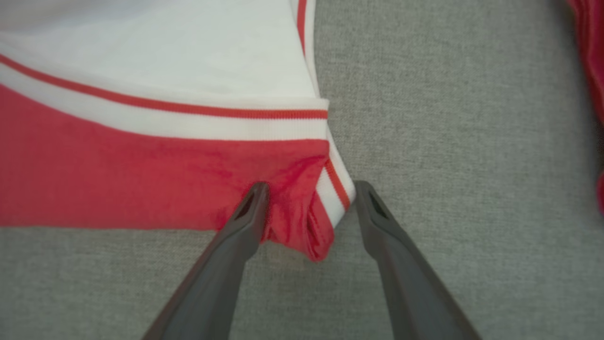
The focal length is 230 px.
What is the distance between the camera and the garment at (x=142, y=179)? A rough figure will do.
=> About 0.10 m
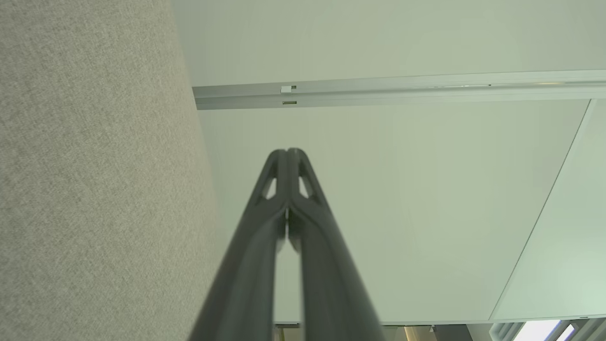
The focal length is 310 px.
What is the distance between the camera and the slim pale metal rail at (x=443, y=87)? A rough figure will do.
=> About 0.73 m
